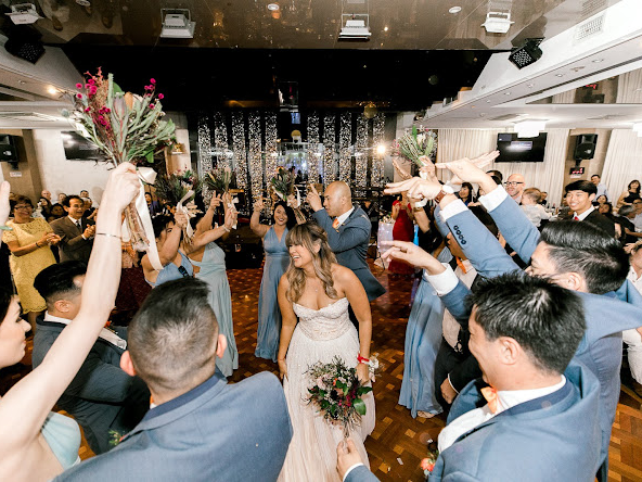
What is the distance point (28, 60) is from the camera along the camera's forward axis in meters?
3.87

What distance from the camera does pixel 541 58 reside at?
4.47m

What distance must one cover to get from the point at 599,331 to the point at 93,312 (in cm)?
153

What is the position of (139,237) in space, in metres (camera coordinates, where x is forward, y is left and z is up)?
(1.52, 0.87, 0.02)

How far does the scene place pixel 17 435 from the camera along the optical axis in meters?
0.71

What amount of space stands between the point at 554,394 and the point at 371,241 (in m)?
7.81

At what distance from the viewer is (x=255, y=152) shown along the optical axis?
11.2 metres

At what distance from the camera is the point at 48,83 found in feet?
14.5

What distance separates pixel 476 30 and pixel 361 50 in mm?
1536

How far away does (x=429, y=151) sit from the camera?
8.74ft

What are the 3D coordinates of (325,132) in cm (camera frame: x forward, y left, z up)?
(1121, -15, 373)

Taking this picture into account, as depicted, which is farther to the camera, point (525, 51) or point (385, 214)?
point (385, 214)

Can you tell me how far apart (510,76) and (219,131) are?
8656 millimetres

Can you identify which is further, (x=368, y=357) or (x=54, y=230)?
(x=54, y=230)

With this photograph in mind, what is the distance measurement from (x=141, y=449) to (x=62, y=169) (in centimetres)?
1212

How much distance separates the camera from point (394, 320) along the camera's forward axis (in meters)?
4.51

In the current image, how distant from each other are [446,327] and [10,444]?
2.46 metres

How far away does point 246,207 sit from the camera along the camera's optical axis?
11395mm

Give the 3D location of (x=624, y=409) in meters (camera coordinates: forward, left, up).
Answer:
(2.86, -2.61, -1.45)

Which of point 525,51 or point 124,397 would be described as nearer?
point 124,397

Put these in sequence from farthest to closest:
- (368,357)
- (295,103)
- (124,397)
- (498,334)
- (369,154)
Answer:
(369,154), (295,103), (368,357), (124,397), (498,334)

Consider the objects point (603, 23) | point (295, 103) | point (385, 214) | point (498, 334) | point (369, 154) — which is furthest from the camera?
point (369, 154)

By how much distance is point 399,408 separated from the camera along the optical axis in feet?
9.30
